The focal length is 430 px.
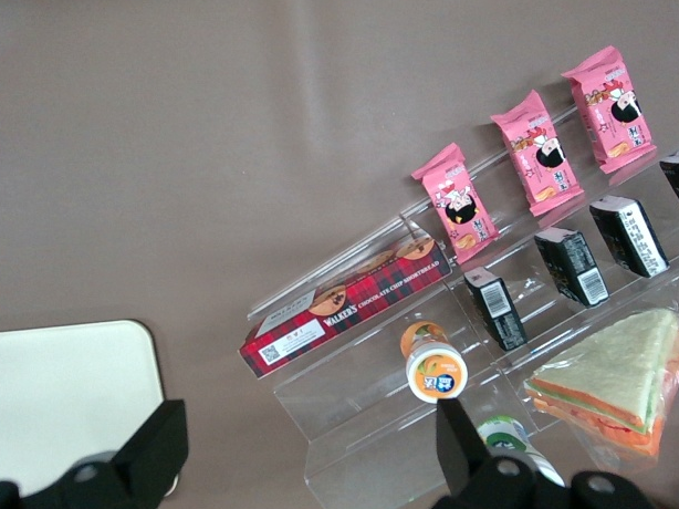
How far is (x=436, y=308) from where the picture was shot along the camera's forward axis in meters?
0.507

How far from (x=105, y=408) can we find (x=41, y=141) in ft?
1.223

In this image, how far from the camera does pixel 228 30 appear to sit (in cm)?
51.6

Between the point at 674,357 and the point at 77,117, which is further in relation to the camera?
the point at 77,117

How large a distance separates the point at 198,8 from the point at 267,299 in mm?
369

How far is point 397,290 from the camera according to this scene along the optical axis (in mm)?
444

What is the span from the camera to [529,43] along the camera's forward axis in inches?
19.70

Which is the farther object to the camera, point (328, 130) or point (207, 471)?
point (207, 471)

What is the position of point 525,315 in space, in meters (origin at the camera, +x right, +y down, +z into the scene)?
(0.234, 0.077, 0.531)

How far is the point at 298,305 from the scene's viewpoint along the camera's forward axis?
0.499m

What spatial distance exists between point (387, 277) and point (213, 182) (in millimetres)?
261

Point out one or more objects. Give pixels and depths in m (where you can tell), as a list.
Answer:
- clear acrylic shelf [371,411]
- sandwich [614,372]: 0.343 m
- tray [66,388]: 0.597 m
- tartan cookie box [343,305]: 0.449 m
- orange-lidded jar [435,372]: 0.394 m

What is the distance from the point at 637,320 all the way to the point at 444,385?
187 millimetres

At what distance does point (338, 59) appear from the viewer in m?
0.514

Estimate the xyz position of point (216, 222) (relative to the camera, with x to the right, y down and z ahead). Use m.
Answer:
(-0.159, -0.041, 0.553)

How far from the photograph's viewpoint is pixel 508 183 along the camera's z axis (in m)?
0.523

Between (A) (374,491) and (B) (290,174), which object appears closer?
(A) (374,491)

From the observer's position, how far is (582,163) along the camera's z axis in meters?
0.509
